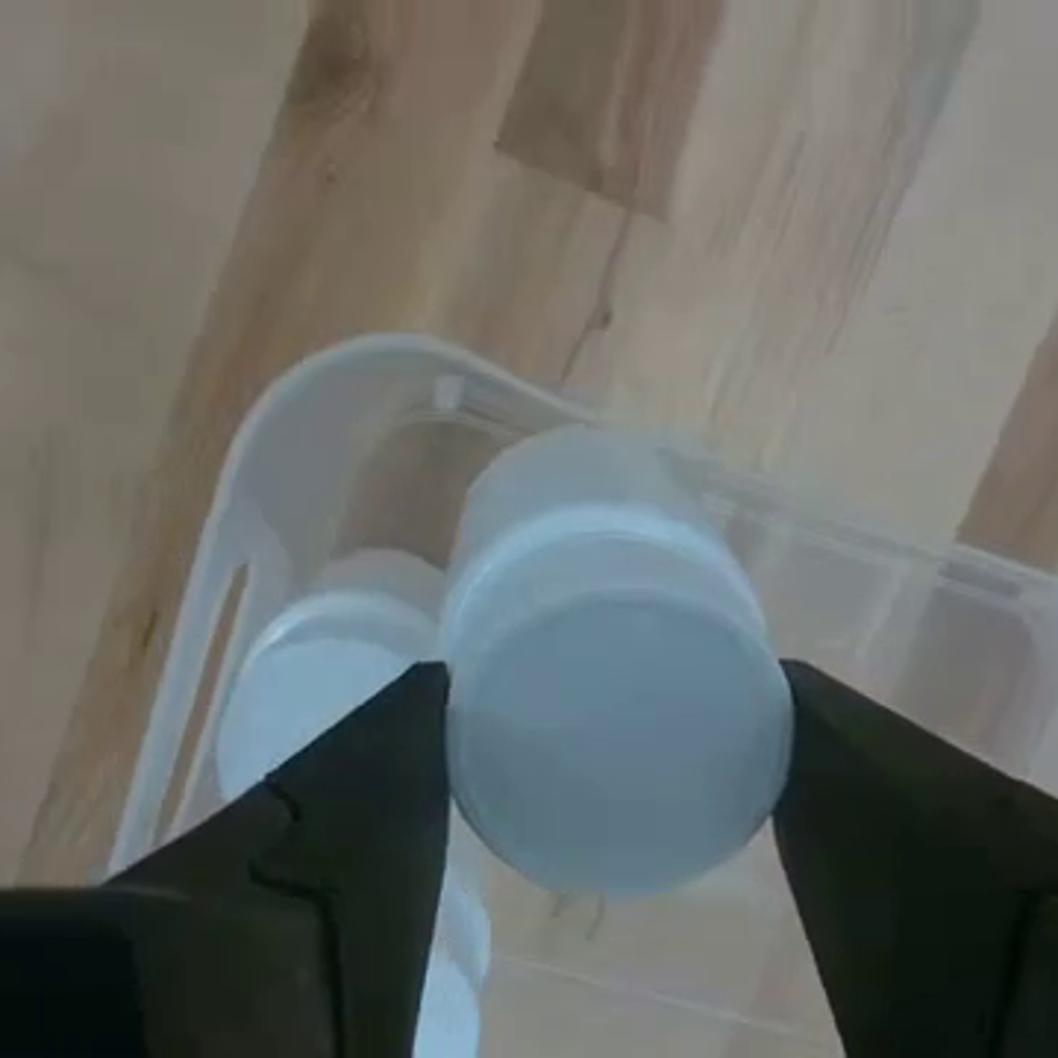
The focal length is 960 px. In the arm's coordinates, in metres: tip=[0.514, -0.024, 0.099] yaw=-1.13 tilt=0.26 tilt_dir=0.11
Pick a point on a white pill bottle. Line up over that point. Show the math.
White pill bottle: at (621, 700)
Where the gripper would land: (606, 702)
Gap right in the image ~ -0.001 m
Gap up in the image ~ 0.004 m
Image right, in the arm's axes = (cos(yaw), sin(yaw)) = (cos(-1.13), sin(-1.13)) = (0.427, -0.904)
Image up, in the arm's axes = (-sin(yaw), cos(yaw)) = (0.904, 0.427)
Move = gap right * image right + gap up * image up = -0.001 * (0.427, -0.904) + 0.004 * (0.904, 0.427) = (0.003, 0.003) m
Target = tip + move = (0.514, -0.024) + (0.003, 0.003) = (0.517, -0.021) m
Distance to move = sqrt(0.003**2 + 0.003**2) = 0.004 m
Lined up before moving (within 0.02 m)? 0.004 < 0.02, so yes
